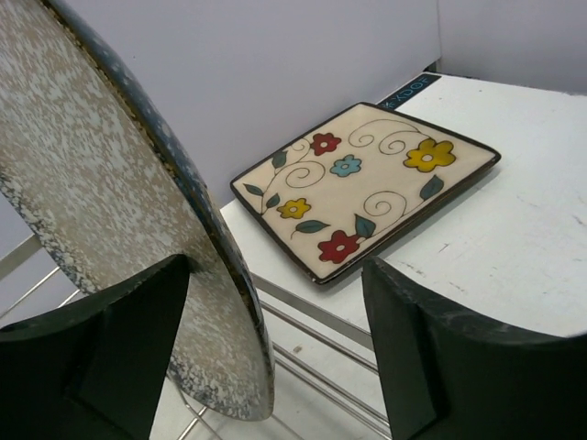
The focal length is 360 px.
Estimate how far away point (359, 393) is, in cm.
23.5
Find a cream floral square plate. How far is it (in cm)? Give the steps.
Pixel: (367, 188)
Edge pixels: (271, 236), (438, 126)
Size in the image = sqrt((438 - 271)**2 + (236 - 126)**2) = 200 px
Actual size ~ 21.3 cm
Depth = focal length * actual size / size in the image = 360 * 21.3 / 200 = 38.3 cm
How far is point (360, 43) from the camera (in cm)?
45.7
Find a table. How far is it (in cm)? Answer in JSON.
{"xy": [514, 230], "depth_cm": 28.1}
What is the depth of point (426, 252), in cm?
29.6
